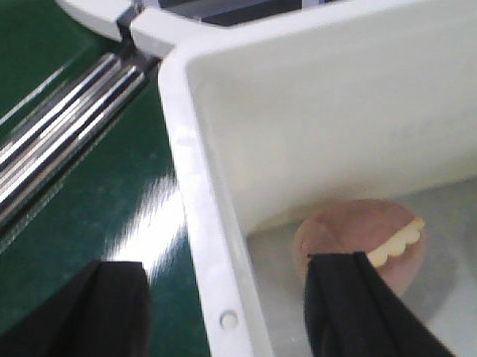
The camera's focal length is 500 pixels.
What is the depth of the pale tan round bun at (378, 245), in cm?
32.7
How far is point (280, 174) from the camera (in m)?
0.316
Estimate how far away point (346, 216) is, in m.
0.340
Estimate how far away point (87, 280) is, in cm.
9.5
